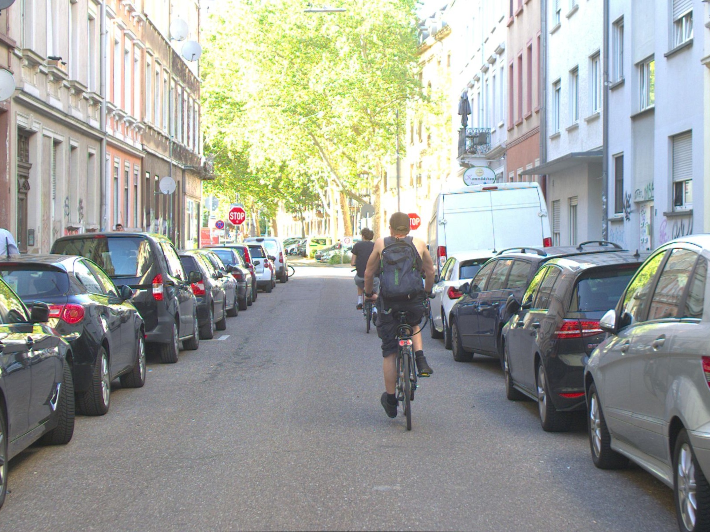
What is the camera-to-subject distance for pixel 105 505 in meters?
8.93

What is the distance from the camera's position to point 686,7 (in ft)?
84.1

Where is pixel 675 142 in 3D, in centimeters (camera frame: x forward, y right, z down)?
(2626, 551, -212)

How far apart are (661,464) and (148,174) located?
130 feet

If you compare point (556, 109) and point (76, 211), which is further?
point (556, 109)

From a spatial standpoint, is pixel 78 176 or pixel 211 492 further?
pixel 78 176

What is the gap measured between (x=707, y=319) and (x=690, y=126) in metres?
17.6

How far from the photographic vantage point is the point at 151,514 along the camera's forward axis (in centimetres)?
862

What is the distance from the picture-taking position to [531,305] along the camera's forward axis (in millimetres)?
14548

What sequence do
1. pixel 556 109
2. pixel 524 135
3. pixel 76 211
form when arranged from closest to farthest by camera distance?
pixel 76 211 < pixel 556 109 < pixel 524 135

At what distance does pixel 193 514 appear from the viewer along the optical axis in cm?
855

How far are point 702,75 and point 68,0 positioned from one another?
1582 cm

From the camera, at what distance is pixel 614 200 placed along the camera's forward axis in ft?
110

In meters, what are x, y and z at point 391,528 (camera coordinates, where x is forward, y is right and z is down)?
(8.12, 0.19, 1.39)

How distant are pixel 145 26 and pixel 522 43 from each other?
39.4 ft

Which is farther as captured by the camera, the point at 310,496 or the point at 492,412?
the point at 492,412

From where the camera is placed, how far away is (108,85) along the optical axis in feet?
130

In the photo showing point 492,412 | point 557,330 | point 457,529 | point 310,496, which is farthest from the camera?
point 492,412

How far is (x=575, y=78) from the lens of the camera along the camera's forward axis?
123 ft

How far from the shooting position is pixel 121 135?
40.9m

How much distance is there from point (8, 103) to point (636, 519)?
2134 cm

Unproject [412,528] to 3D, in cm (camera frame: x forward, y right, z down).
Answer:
(818, 31, 140)

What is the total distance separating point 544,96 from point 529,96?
3041 mm
